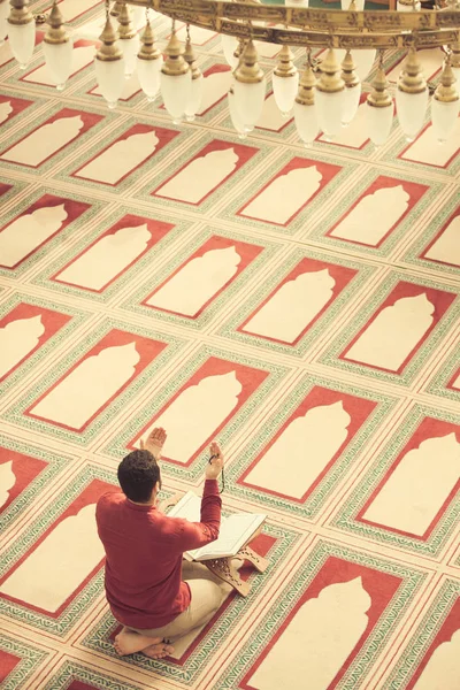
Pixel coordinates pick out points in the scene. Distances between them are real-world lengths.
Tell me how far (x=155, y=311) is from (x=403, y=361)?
1286 mm

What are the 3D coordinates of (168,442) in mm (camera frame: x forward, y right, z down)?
(5574, -272, 429)

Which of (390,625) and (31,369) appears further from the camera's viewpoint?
(31,369)

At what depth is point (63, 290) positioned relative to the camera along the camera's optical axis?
6.59 m

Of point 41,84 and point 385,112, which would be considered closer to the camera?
point 385,112

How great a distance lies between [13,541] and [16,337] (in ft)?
4.67

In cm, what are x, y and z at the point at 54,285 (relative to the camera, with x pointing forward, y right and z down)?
(663, -92, -31)

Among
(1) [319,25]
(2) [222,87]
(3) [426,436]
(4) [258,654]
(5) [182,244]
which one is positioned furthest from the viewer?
(2) [222,87]

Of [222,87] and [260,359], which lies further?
[222,87]

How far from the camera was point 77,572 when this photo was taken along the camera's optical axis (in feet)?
16.2

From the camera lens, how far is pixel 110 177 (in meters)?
7.56

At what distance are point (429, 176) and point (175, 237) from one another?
1630mm

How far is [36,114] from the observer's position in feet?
27.2

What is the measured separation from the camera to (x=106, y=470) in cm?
544

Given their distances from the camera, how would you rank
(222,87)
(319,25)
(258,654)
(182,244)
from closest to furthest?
(319,25)
(258,654)
(182,244)
(222,87)

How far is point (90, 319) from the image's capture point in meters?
6.36

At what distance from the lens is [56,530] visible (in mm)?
5141

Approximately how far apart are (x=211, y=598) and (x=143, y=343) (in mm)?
1822

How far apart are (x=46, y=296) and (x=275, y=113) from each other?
94.8 inches

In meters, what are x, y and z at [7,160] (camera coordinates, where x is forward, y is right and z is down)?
(7.80, -1.38, -1.14)

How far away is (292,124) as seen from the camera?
8.02 m

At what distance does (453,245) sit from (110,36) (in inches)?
153

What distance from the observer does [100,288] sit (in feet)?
21.6
